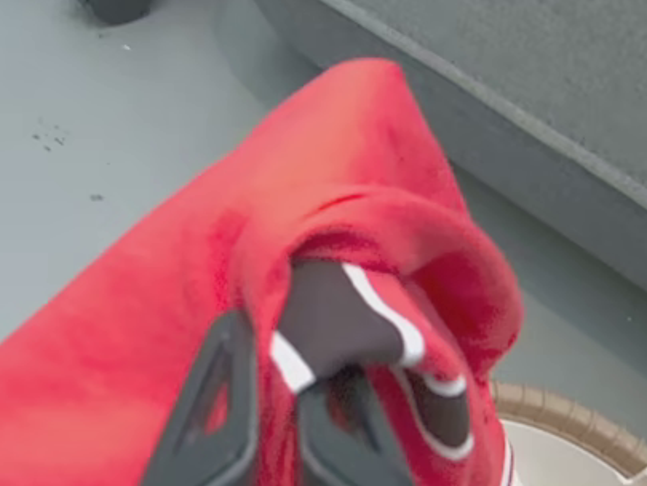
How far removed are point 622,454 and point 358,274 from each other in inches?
7.13

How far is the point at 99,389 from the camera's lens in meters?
0.111

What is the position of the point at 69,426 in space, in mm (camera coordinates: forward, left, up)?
(107, 36, -26)

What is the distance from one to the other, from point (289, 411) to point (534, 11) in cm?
30.5

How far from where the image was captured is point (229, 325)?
0.309 ft

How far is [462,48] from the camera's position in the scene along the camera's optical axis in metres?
0.387

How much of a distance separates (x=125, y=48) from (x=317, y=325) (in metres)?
0.499

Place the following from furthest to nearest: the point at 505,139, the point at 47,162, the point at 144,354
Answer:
1. the point at 47,162
2. the point at 505,139
3. the point at 144,354

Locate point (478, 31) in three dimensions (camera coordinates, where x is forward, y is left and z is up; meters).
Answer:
(0.375, -0.071, 0.097)

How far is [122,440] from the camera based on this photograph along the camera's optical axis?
10.5cm

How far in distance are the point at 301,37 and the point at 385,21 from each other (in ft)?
0.247

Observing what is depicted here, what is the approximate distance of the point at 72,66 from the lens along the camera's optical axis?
0.528 meters

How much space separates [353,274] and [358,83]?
0.159 ft

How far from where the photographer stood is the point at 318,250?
3.88 inches

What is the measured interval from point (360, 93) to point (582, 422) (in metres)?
0.158

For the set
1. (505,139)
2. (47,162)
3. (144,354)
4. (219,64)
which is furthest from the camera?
(219,64)

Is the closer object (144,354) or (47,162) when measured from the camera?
(144,354)

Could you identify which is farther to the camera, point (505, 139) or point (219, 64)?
point (219, 64)

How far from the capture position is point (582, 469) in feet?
0.833

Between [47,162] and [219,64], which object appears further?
[219,64]

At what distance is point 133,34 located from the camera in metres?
0.556

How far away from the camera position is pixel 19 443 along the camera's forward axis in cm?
10.7

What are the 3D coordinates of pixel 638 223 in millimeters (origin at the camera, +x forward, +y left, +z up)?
(386, -148, 9)
